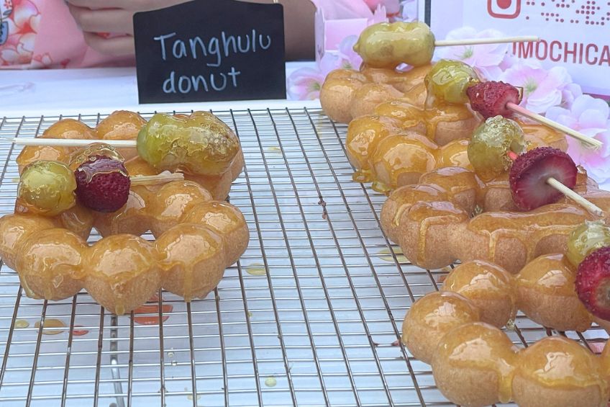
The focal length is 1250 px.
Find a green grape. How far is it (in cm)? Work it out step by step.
Position in the image: (188, 143)
Edge pixels: (137, 140), (239, 148)
Span in pixels = sqrt((239 - 137)^2 + (148 - 140)^2) = 102 px
Real span ≈ 4.0 cm
Distance from the camera = focal length * real span / span in pixels = 1250 * 4.0 / 102 = 49.0 cm
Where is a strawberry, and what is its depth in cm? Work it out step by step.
Position in the image: (538, 176)
Edge pixels: (513, 197), (569, 155)
Span in pixels = sqrt((569 - 513)^2 + (197 - 155)^2) = 70 px
Real span ≈ 2.6 cm
Distance from the camera = focal length * real span / span in pixels = 1250 * 2.6 / 70 = 46.4 cm
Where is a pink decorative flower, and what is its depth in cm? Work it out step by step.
Position in the image: (476, 52)
Edge pixels: (438, 47), (503, 60)
Span in pixels = sqrt((503 - 438)^2 + (60 - 47)^2) = 66 px
Real span ≈ 3.3 cm
Distance from the camera = focal length * real span / span in pixels = 1250 * 3.3 / 66 = 62.5 cm
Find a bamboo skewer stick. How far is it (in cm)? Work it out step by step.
Position in the image: (72, 141)
Edge pixels: (10, 140), (137, 142)
Span in pixels = sqrt((137 - 10)^2 + (142 - 140)^2) = 127 px
Real span ≈ 5.0 cm
Distance from the camera = focal length * real span / span in pixels = 1250 * 5.0 / 127 = 49.2 cm
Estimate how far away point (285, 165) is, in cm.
55.6
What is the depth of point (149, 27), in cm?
61.0
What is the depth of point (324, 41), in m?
0.66
